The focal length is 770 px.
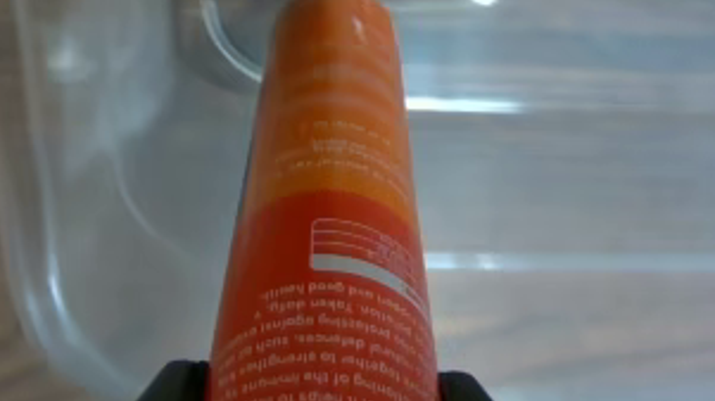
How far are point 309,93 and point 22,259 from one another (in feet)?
0.42

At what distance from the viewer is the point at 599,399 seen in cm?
25.8

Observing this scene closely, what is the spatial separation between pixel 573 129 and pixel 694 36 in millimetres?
38

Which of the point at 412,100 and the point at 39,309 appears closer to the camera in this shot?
the point at 412,100

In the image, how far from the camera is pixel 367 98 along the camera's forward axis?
0.13 metres

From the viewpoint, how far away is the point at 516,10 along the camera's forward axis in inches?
7.59

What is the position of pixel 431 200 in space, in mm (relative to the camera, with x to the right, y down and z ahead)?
(20, 0, 217)

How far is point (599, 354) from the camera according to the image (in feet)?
0.82

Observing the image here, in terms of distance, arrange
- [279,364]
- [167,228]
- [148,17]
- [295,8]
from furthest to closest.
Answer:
[167,228] > [148,17] > [295,8] > [279,364]

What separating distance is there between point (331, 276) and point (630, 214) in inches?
6.16

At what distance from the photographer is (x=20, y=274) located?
217 millimetres

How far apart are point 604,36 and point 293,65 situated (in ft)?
0.32

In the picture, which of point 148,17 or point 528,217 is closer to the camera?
point 148,17

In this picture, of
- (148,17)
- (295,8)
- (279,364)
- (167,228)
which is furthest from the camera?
(167,228)

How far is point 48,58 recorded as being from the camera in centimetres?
18.8

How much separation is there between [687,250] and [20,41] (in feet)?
0.64

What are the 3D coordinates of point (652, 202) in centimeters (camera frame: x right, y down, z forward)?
(8.3, 0.0, 22.4)

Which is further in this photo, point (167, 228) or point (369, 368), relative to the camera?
point (167, 228)

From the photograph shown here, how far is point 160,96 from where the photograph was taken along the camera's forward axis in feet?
0.64

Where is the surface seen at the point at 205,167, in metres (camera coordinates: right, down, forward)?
(-0.040, -0.009, 0.202)

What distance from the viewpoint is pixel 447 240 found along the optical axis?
22.4 cm

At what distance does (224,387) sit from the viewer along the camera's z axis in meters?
0.08

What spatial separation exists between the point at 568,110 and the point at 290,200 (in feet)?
0.41
